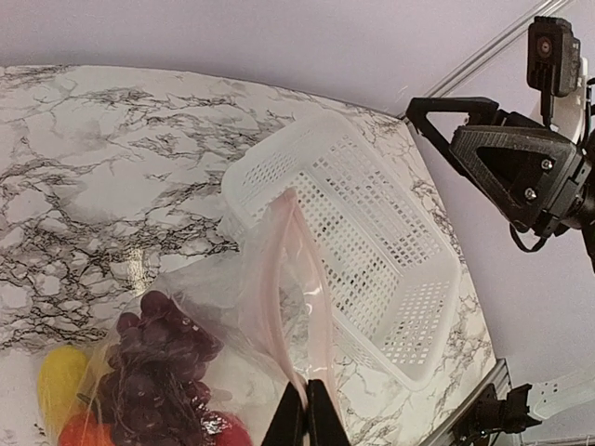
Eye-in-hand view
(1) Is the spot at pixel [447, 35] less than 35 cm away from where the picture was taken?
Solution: No.
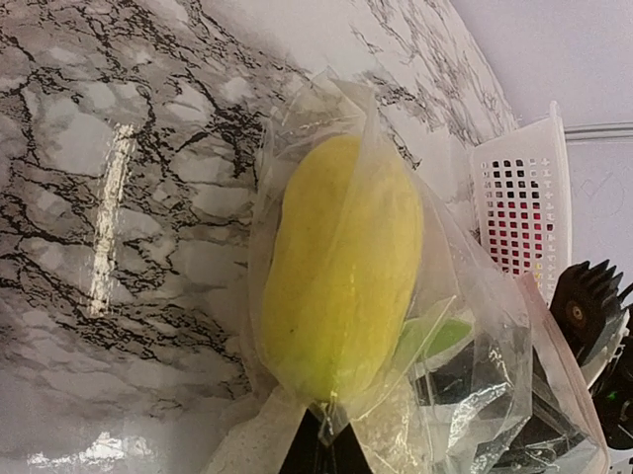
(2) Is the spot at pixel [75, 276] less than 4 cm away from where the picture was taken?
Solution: No.
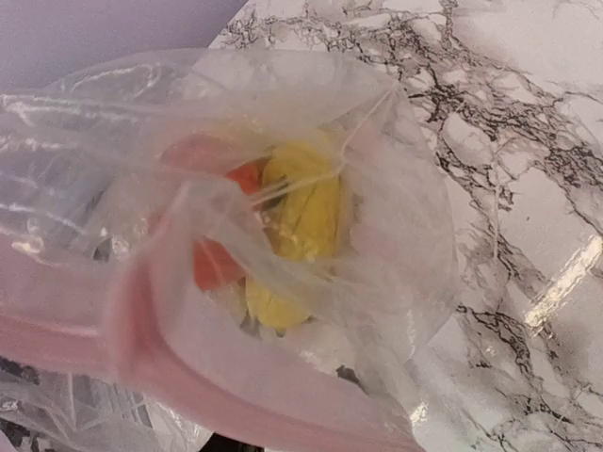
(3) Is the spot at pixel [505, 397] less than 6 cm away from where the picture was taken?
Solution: No.
